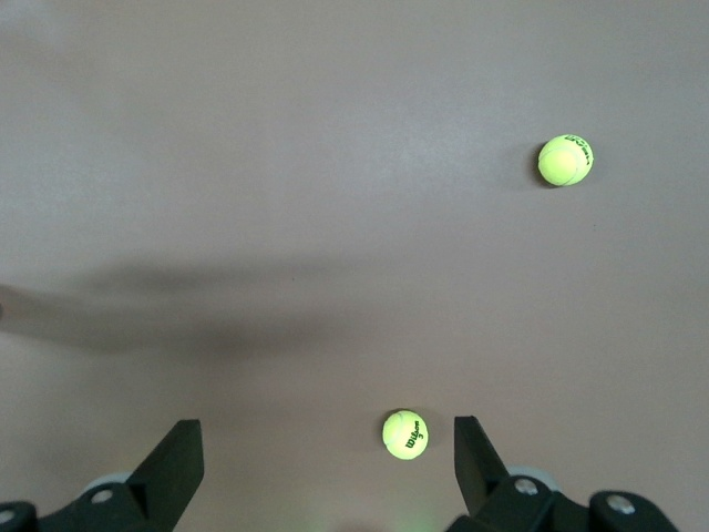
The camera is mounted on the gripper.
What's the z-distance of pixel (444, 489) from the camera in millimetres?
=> 694
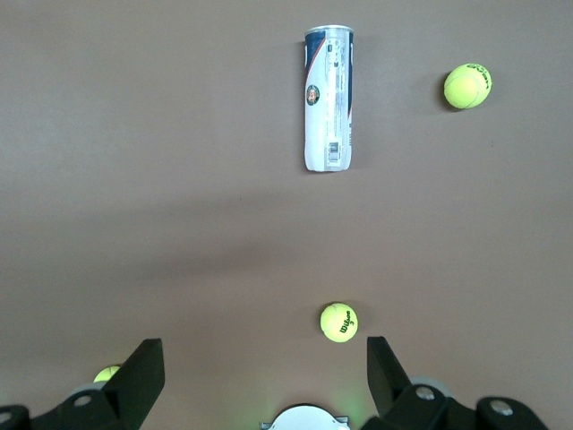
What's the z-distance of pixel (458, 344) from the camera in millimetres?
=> 677
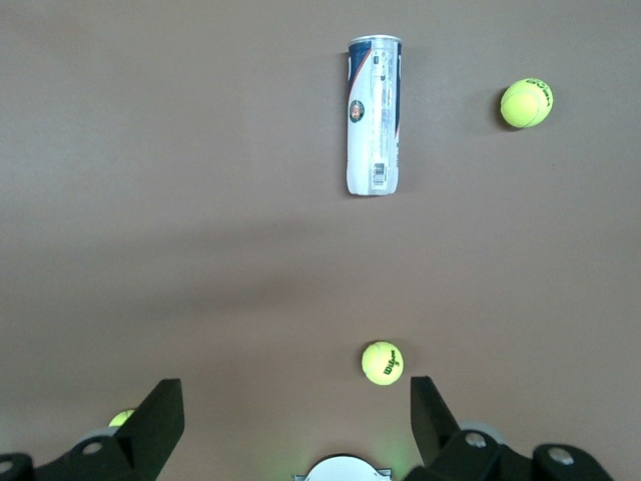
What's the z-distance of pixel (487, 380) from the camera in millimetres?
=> 679
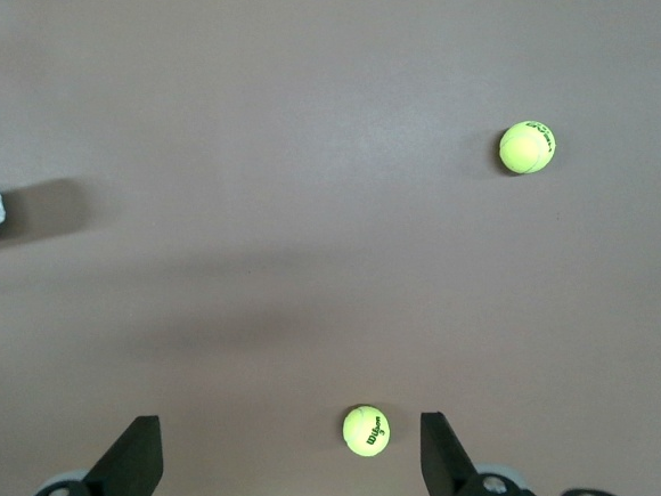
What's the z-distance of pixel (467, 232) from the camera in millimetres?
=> 631
